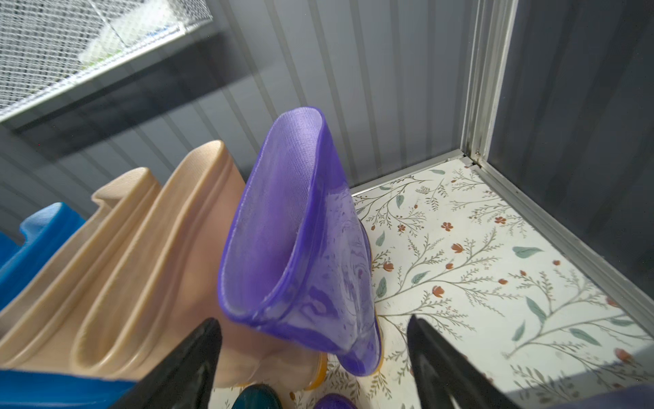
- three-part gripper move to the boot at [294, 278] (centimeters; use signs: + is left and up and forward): [+1.0, +1.8, +0.9]
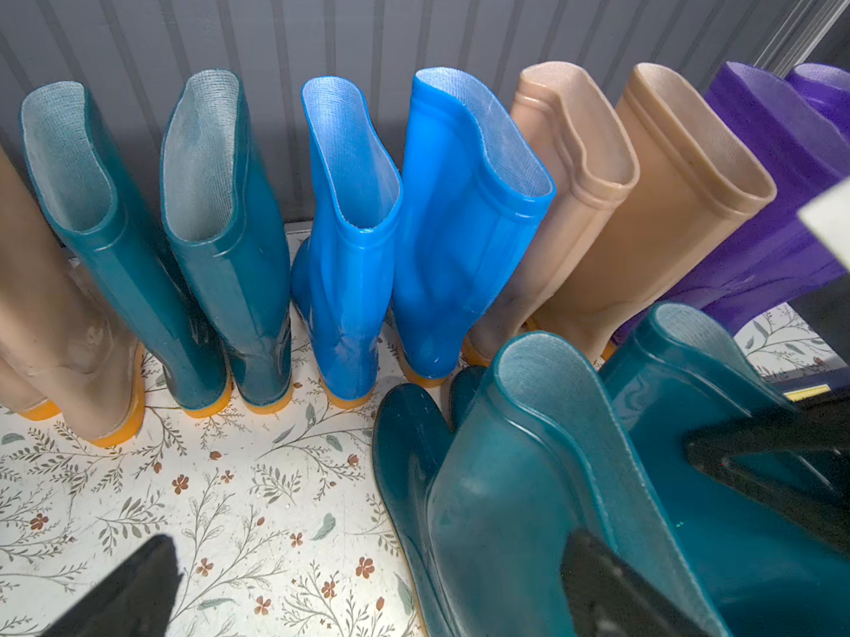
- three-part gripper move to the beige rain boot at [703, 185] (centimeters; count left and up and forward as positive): [-23.1, +4.6, +22.0]
